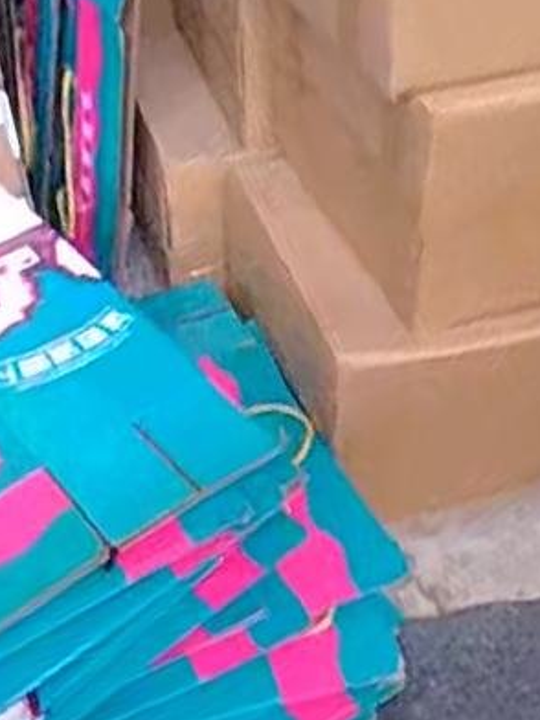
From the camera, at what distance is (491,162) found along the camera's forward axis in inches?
37.67

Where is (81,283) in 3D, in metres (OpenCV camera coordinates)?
(-0.148, -0.059, 0.962)

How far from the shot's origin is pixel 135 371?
0.921 metres

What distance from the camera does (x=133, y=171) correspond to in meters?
1.276

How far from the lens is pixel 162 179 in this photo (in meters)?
1.276

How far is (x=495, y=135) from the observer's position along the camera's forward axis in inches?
37.15

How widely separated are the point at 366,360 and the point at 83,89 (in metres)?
0.458

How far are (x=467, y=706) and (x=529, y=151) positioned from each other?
44.4 centimetres

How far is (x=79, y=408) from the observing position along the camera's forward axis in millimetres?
905

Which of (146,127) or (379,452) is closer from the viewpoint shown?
(379,452)

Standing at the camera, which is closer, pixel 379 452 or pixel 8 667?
pixel 8 667

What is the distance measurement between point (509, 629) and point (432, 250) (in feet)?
1.076

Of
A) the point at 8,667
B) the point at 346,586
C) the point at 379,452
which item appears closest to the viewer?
the point at 8,667

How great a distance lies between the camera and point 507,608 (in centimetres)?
102.6

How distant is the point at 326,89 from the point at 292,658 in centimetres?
52.3

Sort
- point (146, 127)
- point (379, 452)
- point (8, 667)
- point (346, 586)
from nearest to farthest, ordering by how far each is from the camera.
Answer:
point (8, 667)
point (346, 586)
point (379, 452)
point (146, 127)

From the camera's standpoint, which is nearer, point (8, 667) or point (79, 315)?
point (8, 667)

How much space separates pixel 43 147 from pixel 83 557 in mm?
678

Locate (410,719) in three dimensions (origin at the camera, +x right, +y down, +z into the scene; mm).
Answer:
(110, 282, 919)

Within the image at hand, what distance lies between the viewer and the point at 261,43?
3.762 feet

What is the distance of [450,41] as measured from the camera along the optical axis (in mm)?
879

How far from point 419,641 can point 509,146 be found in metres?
0.410

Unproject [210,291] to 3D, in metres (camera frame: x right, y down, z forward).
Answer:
(-0.058, -0.067, 1.192)
